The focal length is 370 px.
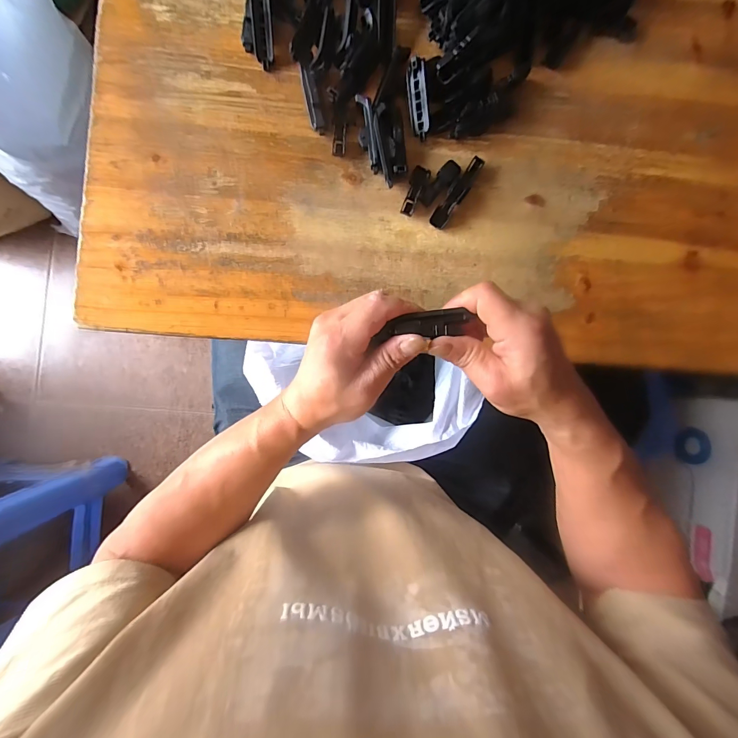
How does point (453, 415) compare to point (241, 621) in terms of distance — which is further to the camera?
point (453, 415)

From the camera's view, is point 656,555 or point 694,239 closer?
point 656,555

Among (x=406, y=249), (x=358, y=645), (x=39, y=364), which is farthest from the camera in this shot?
(x=39, y=364)

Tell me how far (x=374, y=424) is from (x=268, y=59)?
0.457 meters

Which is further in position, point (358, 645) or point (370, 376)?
point (370, 376)

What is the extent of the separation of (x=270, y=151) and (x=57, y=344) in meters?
1.114

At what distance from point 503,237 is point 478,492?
0.324 m

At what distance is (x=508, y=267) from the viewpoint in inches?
15.52

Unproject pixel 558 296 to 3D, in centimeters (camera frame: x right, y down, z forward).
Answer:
(20.6, -7.9, 39.8)

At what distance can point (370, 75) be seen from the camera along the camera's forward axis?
14.75 inches

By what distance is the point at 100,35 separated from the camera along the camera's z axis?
0.360 meters

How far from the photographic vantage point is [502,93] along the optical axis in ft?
1.250

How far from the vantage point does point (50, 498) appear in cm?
87.3

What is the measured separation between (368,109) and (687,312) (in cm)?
38.9

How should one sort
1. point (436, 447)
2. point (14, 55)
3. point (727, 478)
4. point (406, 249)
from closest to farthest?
1. point (406, 249)
2. point (436, 447)
3. point (14, 55)
4. point (727, 478)

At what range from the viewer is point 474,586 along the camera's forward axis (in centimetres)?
26.0

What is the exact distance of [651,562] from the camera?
0.276 meters

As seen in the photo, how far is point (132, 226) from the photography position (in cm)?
36.1

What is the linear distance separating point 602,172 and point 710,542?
71.4 centimetres

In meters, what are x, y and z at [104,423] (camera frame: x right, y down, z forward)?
(-0.805, 0.164, 1.110)

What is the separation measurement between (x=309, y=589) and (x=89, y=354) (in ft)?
3.939

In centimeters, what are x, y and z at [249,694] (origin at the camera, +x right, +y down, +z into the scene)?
(-5.7, 15.7, 17.6)

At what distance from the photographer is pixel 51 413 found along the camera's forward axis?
1.108 metres
